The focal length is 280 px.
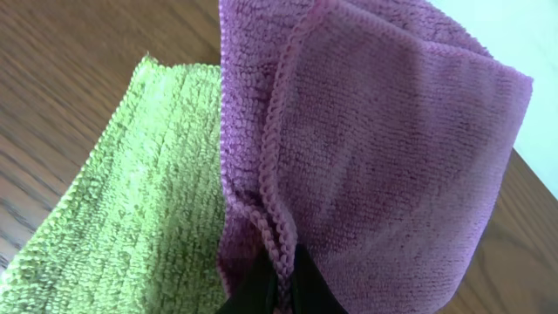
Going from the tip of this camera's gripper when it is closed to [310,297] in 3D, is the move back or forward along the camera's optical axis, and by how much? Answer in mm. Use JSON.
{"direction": "back", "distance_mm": 36}

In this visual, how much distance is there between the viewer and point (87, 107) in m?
0.161

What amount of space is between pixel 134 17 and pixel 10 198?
0.404ft

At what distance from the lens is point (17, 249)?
0.145 metres

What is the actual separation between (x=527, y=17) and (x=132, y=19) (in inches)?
11.83

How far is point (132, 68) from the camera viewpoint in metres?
0.172

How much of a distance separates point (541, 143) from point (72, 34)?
1.317 ft

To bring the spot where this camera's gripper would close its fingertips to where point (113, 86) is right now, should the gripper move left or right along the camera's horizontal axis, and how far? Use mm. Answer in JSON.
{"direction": "left", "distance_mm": 99}

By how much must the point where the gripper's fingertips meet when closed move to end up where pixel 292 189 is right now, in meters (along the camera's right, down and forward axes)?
(0.005, -0.021, 0.016)

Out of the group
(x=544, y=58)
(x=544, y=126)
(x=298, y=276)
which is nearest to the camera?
(x=298, y=276)

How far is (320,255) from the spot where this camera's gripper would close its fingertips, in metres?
0.028

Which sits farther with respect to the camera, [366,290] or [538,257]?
[538,257]

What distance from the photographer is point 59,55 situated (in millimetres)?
159

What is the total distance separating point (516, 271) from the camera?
0.262 m

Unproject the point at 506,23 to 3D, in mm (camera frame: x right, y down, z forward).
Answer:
(194, -115, 241)

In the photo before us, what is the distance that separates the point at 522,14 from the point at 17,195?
0.373 m

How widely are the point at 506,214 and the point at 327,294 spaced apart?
0.948 feet

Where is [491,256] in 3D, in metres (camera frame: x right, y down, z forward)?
(0.190, 0.090, 0.253)

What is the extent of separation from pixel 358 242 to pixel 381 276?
0.075ft

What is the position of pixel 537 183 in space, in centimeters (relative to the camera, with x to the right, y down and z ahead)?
(26.2, 2.7, 28.6)

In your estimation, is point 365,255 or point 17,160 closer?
point 365,255

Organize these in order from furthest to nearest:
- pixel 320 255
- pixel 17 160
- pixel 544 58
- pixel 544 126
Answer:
pixel 544 126 > pixel 544 58 > pixel 17 160 > pixel 320 255

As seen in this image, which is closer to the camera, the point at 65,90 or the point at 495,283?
the point at 65,90

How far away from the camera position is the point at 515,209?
271 mm

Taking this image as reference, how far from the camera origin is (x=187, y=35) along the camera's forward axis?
0.606 feet

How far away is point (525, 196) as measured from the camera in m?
0.277

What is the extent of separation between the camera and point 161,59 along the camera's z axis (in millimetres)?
177
